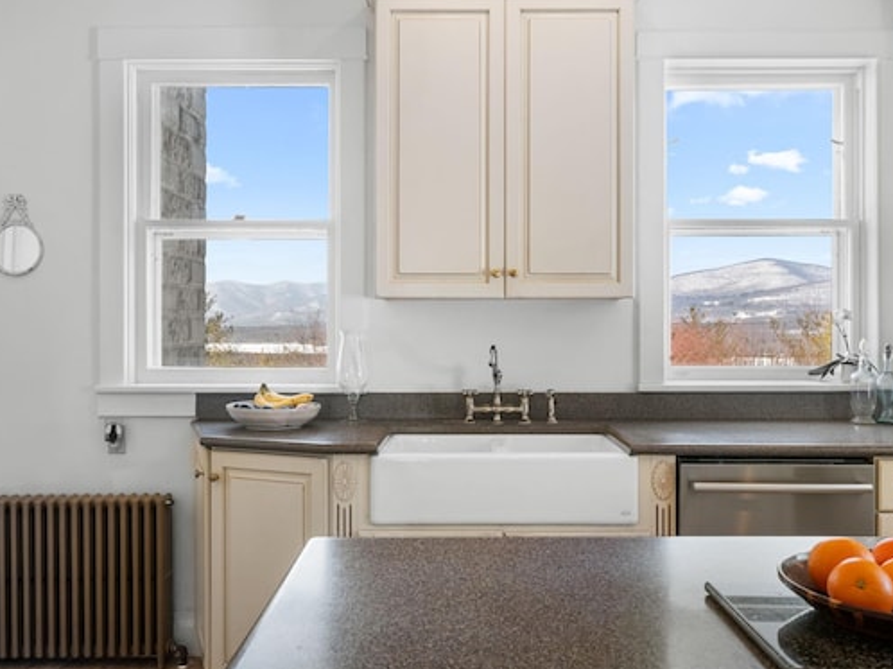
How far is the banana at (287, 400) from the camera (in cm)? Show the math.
Edges: (257, 390), (312, 401)
True size ≈ 19.9 cm
Size in the image = √((312 - 257)² + (401 - 390)²) = 56 px
Focal length ≈ 810 px
Distance = focal length · true size / size in the image = 810 · 19.9 / 56 = 287.8 cm
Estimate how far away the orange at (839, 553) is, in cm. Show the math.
Edges: (811, 581), (862, 543)
True size ≈ 7.7 cm
Size in the image = √((862 - 811)² + (581 - 543)²) = 64 px
Distance = focal length · true size / size in the image = 810 · 7.7 / 64 = 97.5 cm
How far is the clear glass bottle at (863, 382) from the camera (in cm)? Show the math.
Edges: (863, 339), (862, 424)
True size ≈ 31.2 cm
Size in the image = √((863 - 862)² + (424 - 339)²) = 85 px
Distance = focal length · true size / size in the image = 810 · 31.2 / 85 = 297.3 cm
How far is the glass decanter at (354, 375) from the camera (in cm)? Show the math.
Edges: (351, 332), (351, 420)
True size ≈ 32.7 cm
Size in the image = 420 - 332 = 88 px
Distance = focal length · true size / size in the image = 810 · 32.7 / 88 = 301.0 cm
